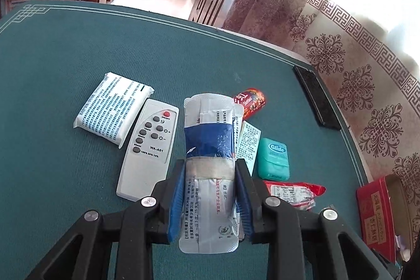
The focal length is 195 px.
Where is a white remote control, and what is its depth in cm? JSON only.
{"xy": [148, 147], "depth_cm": 16.4}
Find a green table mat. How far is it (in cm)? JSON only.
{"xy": [53, 69], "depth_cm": 18.1}
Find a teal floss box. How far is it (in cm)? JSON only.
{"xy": [274, 158], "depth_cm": 20.7}
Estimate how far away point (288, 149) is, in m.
0.249
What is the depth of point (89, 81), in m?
0.194
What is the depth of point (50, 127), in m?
0.144
